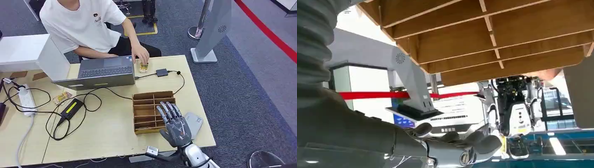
Input: Given 40 cm, is pixel (556,19) nearer the camera than that?
A: No B: Yes
Output: B
Input: Given 50 cm, is pixel (487,42) nearer the camera than that?
A: No B: Yes
Output: B
Input: Given 200 cm, is pixel (548,159) nearer the camera than that?
A: No B: Yes
Output: A
Input: Given 48 cm, is pixel (479,67) nearer the camera than that?
A: Yes B: No
Output: A
Input: Given 20 cm, is pixel (577,112) nearer the camera than that?
A: No B: Yes
Output: A
Input: Given 430 cm, is pixel (497,99) nearer the camera than that?
A: No B: Yes
Output: B
Input: Looking at this photo, what's the depth of pixel (410,2)?
A: 17.1 cm B: 36.6 cm
Output: A
Input: Could you work out the distance between pixel (577,112) and pixel (479,67)?
A: 26.7 cm B: 16.4 cm C: 43.7 cm D: 10.0 cm
Output: B
